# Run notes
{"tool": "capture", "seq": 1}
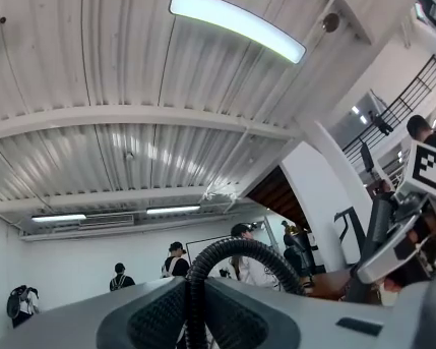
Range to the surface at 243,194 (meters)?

Roughly 3.69 meters.

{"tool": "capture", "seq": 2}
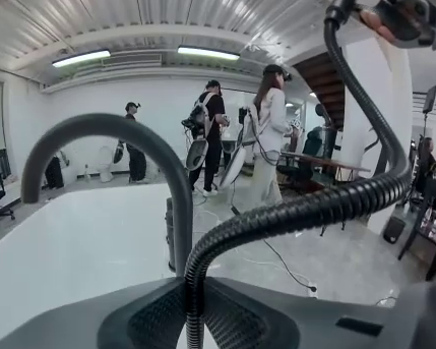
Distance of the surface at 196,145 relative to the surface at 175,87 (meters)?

Estimated: 2.49 meters.

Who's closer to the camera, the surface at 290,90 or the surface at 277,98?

The surface at 277,98 is closer to the camera.

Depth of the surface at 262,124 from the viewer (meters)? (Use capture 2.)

Roughly 1.40 meters from the viewpoint.

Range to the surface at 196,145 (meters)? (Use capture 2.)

2.04 meters.

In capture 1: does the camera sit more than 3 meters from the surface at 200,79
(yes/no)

No

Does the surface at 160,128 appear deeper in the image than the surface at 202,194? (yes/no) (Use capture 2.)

Yes

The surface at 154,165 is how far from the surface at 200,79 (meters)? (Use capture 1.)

Around 1.42 meters.

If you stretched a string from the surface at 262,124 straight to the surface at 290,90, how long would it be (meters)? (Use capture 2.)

roughly 3.91 meters

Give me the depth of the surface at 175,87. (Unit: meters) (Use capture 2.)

Depth: 3.61 meters.

